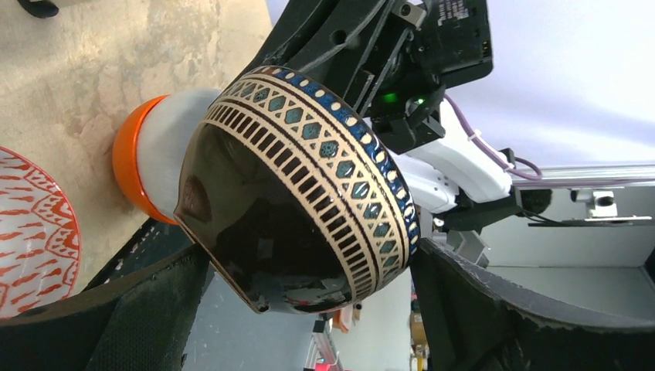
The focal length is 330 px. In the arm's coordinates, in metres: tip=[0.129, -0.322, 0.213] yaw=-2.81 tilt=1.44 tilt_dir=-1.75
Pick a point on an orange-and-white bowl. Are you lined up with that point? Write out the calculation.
Orange-and-white bowl: pixel (142, 162)
Where the gripper would land if it went straight down: (31, 246)
Offset right in the image ≈ 0.042 m
Offset up in the image ≈ 0.061 m
Image right, in the arm's axes = (cos(yaw), sin(yaw)) = (cos(-2.81), sin(-2.81)) = (-0.946, -0.326)
Image up, in the arm's axes = (-sin(yaw), cos(yaw)) = (0.326, -0.946)
Move = offset right · image right + offset up · image up = 0.042 · (-0.946, -0.326) + 0.061 · (0.326, -0.946) = (-0.020, -0.071) m
New position = tip + move = (0.129, -0.322) + (-0.020, -0.071) = (0.109, -0.393) m
Distance to move = √((-0.020)² + (-0.071)²) = 0.074 m
Lined up (within 0.02 m)? 0.074 ≥ 0.02, so no
